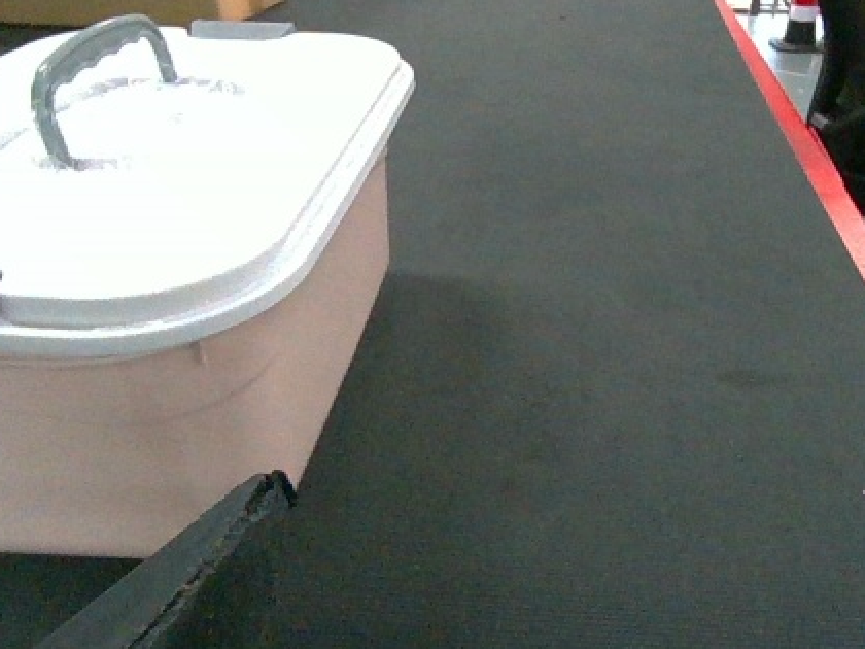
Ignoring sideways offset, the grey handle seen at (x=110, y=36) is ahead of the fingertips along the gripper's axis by 0.314 meters.
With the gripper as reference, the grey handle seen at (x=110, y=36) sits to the left.
